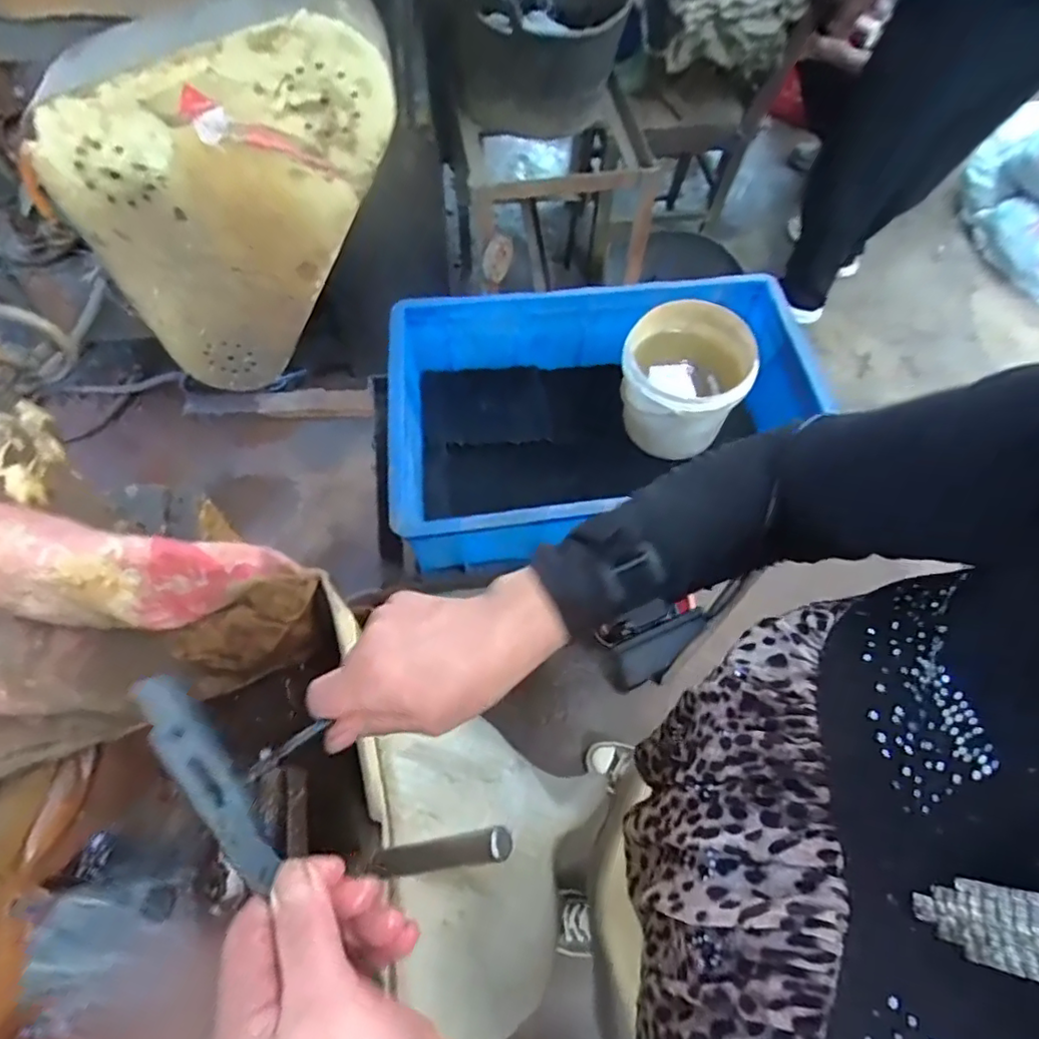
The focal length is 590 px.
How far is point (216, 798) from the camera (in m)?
0.248
